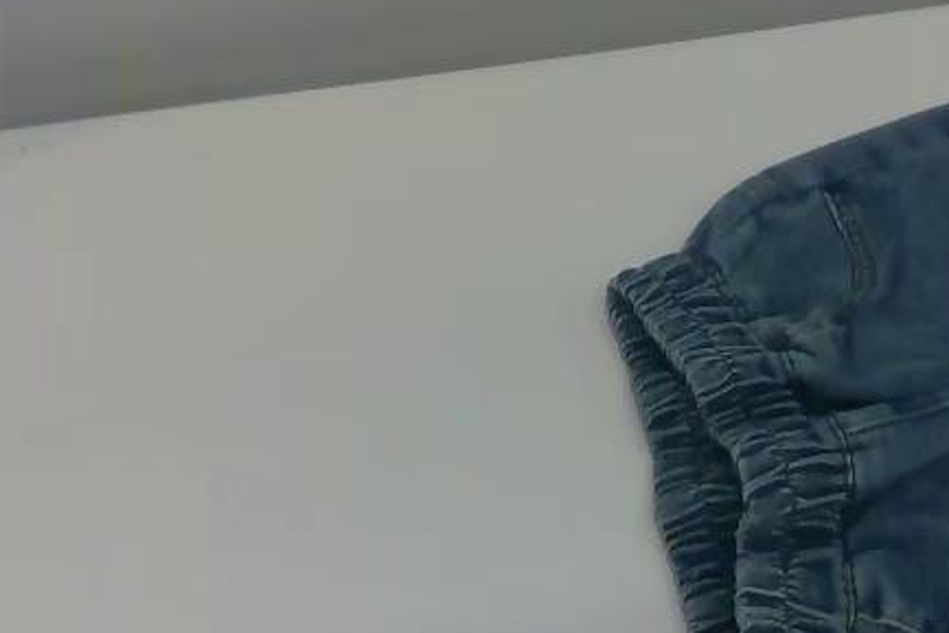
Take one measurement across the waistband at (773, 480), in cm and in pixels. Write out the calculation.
Physical size ≈ 7.7 cm
Edges: (657, 508), (849, 463)
Apparent size = √((849 - 657)² + (508 - 463)²) = 197 px
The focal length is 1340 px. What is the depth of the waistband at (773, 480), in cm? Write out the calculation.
Distance from the camera = focal length × physical size / apparent size = 1340 × 7.7 / 197 = 52.4 cm
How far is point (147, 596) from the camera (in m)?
0.52
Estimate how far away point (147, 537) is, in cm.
54.0
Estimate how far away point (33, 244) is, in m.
0.65
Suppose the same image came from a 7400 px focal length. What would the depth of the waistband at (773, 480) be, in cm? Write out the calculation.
Distance from the camera = focal length × physical size / apparent size = 7400 × 7.7 / 197 = 289.2 cm
